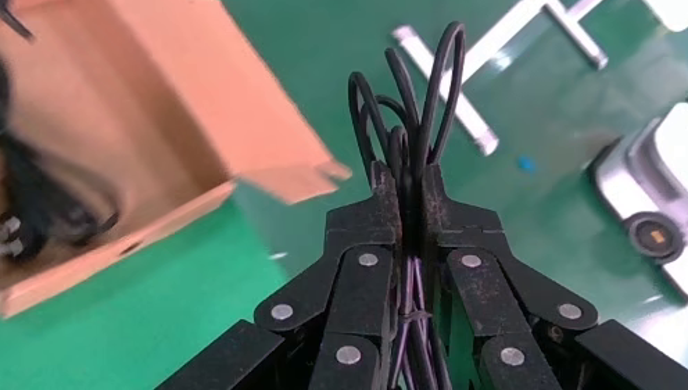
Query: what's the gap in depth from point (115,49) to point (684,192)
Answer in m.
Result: About 1.279 m.
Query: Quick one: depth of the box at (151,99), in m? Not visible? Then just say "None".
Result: It's about 0.509 m away.
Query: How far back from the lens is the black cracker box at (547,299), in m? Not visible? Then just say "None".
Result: None
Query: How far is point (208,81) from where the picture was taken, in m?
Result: 0.559 m, roughly.
